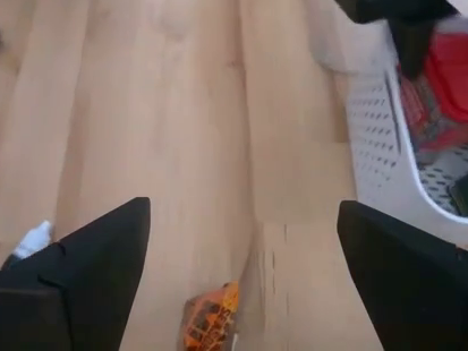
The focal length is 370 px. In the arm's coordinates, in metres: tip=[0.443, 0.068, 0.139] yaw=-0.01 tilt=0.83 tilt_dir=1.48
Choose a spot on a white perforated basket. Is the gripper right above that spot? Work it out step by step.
White perforated basket: pixel (399, 188)
Where the gripper would land: (212, 279)
Gap right in the picture ~ 0.108 m
Gap up in the picture ~ 0.046 m
Picture right, in the arm's axes = (cos(yaw), sin(yaw)) = (cos(-0.01), sin(-0.01)) = (1.000, -0.010)
Picture up, in the arm's axes = (-sin(yaw), cos(yaw)) = (0.010, 1.000)
Move = gap right * picture right + gap up * picture up = 0.108 * (1.000, -0.010) + 0.046 * (0.010, 1.000) = (0.108, 0.045) m
Target = tip + move = (0.443, 0.068) + (0.108, 0.045) = (0.551, 0.113) m
Length of the move = sqrt(0.108**2 + 0.045**2) = 0.117 m
Lined up (within 0.02 m)? 0.117 >= 0.02, so no
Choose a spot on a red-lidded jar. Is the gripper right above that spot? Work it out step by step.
Red-lidded jar: pixel (458, 102)
Where the gripper would land: (212, 279)
Gap right in the picture ~ 0.141 m
Gap up in the picture ~ 0.092 m
Picture right, in the arm's axes = (cos(yaw), sin(yaw)) = (cos(-0.01), sin(-0.01)) = (1.000, -0.010)
Picture up, in the arm's axes = (-sin(yaw), cos(yaw)) = (0.010, 1.000)
Move = gap right * picture right + gap up * picture up = 0.141 * (1.000, -0.010) + 0.092 * (0.010, 1.000) = (0.142, 0.091) m
Target = tip + move = (0.443, 0.068) + (0.142, 0.091) = (0.585, 0.159) m
Length of the move = sqrt(0.142**2 + 0.091**2) = 0.169 m
Lined up (within 0.02 m)? 0.169 >= 0.02, so no
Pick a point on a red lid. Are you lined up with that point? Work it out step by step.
Red lid: pixel (460, 69)
Where the gripper would land: (212, 279)
Gap right in the picture ~ 0.150 m
Gap up in the picture ~ 0.119 m
Picture right, in the arm's axes = (cos(yaw), sin(yaw)) = (cos(-0.01), sin(-0.01)) = (1.000, -0.010)
Picture up, in the arm's axes = (-sin(yaw), cos(yaw)) = (0.010, 1.000)
Move = gap right * picture right + gap up * picture up = 0.150 * (1.000, -0.010) + 0.119 * (0.010, 1.000) = (0.151, 0.117) m
Target = tip + move = (0.443, 0.068) + (0.151, 0.117) = (0.594, 0.185) m
Length of the move = sqrt(0.151**2 + 0.117**2) = 0.191 m
Lined up (within 0.02 m)? 0.191 >= 0.02, so no
